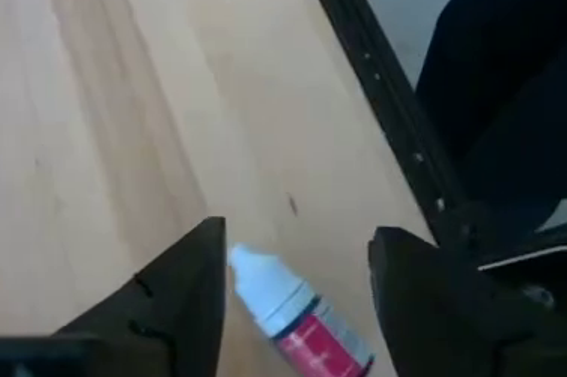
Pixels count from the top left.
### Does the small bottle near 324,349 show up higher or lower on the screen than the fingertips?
lower

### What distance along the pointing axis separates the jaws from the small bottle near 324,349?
about 0.8 centimetres

